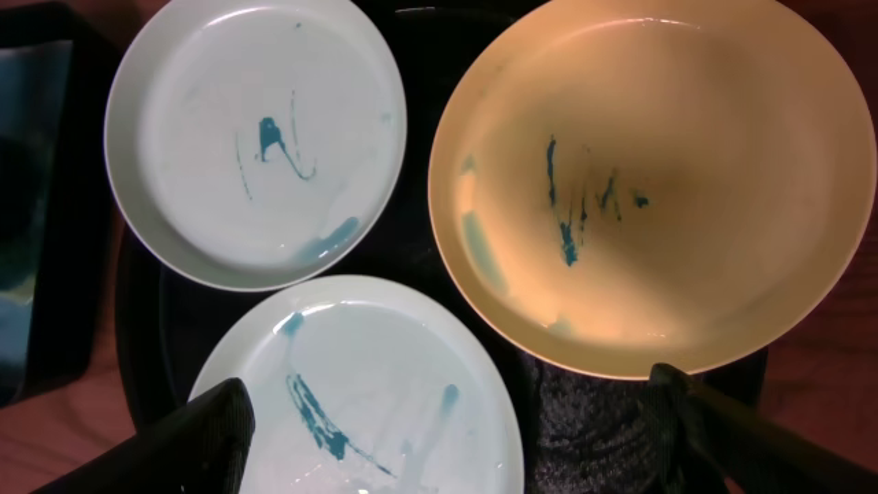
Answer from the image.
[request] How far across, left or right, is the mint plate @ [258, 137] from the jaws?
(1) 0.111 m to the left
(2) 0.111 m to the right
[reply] 1
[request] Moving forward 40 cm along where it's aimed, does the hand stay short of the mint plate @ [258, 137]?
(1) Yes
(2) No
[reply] 2
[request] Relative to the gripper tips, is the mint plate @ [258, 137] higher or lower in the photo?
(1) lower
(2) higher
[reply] 2
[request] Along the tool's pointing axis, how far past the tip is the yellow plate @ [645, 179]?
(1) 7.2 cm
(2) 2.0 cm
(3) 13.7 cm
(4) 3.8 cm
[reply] 3
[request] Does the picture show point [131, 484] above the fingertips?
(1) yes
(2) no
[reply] 2
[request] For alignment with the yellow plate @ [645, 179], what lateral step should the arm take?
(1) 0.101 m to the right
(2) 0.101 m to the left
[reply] 1
